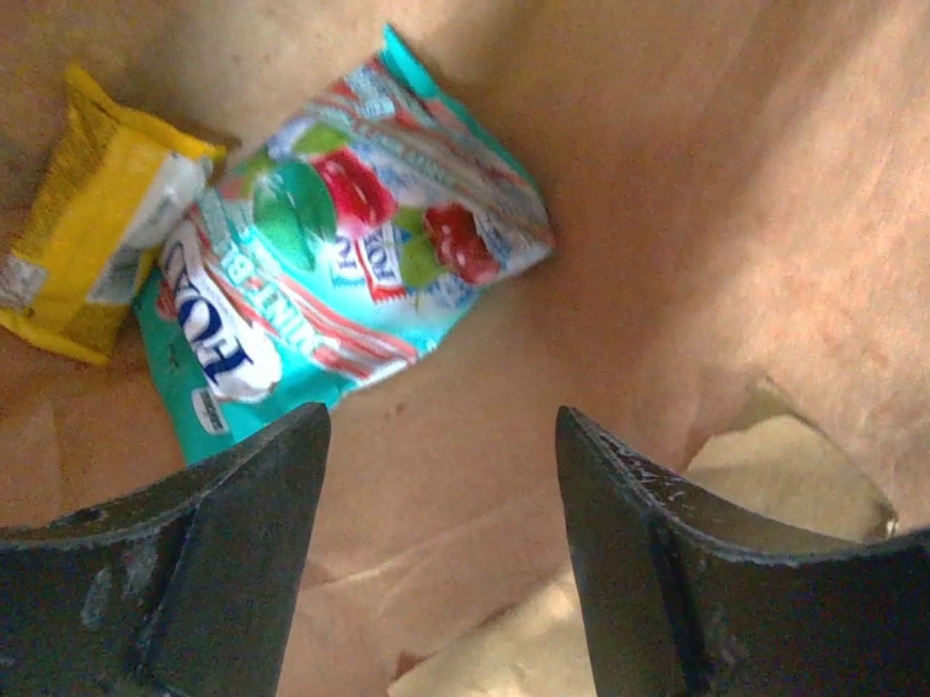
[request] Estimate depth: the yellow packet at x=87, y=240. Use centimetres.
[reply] 22.9 centimetres
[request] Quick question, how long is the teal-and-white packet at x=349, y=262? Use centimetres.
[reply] 16.4 centimetres
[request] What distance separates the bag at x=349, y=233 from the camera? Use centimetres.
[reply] 20.2 centimetres
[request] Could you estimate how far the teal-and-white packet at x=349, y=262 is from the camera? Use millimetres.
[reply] 204 millimetres
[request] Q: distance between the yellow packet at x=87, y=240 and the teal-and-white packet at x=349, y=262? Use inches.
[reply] 4.6 inches
